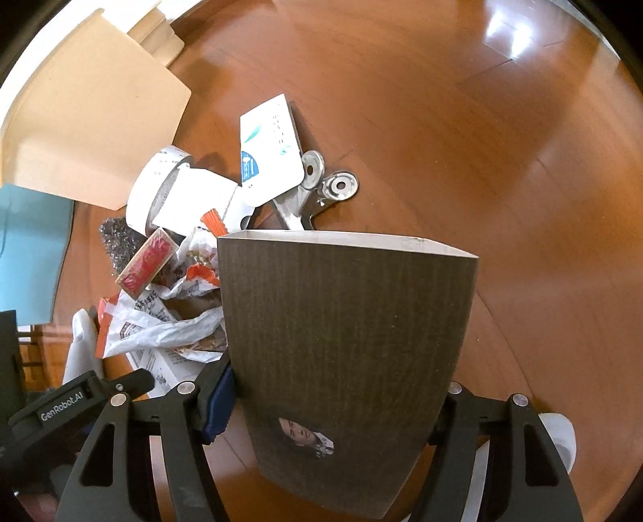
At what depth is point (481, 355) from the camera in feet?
0.498

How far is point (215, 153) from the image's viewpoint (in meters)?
0.261

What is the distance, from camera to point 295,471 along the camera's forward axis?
90 mm

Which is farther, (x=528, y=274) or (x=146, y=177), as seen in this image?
(x=146, y=177)

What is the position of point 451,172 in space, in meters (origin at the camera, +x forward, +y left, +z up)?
(0.173, -0.109, 0.084)

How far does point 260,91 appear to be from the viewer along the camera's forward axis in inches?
9.96

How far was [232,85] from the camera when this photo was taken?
0.910 feet

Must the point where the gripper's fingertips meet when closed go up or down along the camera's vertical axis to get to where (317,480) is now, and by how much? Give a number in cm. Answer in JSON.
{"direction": "down", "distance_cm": 6.1}

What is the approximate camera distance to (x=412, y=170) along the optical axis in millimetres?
184

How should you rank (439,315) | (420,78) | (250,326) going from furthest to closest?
1. (420,78)
2. (250,326)
3. (439,315)

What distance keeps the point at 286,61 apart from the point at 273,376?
37.4cm

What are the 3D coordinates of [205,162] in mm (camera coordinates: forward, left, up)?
(263, 142, 138)

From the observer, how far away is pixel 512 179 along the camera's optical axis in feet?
0.505

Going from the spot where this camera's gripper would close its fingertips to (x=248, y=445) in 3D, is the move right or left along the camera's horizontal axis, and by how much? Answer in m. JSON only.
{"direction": "left", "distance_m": 0.074}

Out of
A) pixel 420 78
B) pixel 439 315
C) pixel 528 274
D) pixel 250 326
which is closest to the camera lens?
pixel 439 315

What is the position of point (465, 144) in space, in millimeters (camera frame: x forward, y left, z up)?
(170, -129, 114)

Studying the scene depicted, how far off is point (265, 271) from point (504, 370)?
0.190m

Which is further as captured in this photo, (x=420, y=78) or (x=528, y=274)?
(x=420, y=78)

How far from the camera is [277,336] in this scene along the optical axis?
0.074 meters

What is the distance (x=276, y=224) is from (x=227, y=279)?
0.147 m

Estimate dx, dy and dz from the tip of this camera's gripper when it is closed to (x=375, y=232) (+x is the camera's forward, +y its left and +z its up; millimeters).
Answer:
(59, -42, 69)

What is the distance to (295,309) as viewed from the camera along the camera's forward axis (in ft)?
0.227

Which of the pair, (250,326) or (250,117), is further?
(250,117)

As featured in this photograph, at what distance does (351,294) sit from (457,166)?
18.0cm

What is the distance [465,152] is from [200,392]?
24.3 cm

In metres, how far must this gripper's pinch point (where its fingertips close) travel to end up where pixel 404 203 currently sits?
0.126

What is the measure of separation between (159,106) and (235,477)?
0.507 metres
